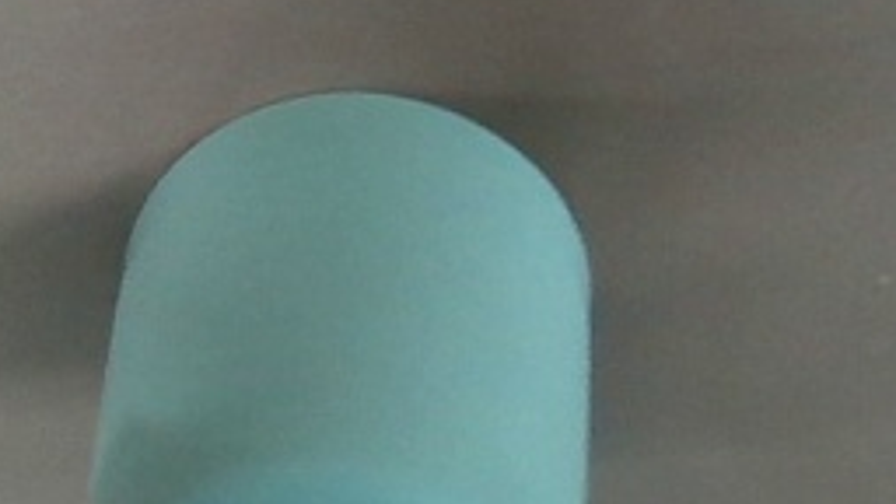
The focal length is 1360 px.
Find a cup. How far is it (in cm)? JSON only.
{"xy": [341, 442], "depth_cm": 14.4}
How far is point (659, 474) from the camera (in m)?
0.238
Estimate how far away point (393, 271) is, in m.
0.175
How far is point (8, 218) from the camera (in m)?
0.219
